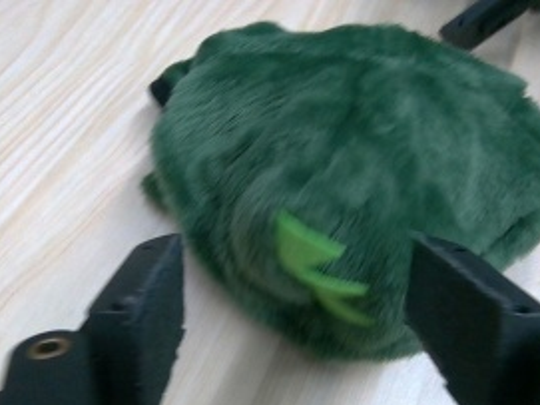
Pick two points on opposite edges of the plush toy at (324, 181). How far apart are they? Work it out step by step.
Physical span ≈ 13.2 cm
Opposite edges: (217, 278), (467, 53)
Span in pixels = √((467 - 217)² + (278 - 53)²) = 336 px
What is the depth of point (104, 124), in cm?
21.6
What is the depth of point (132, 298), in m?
0.07
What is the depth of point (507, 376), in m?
0.07
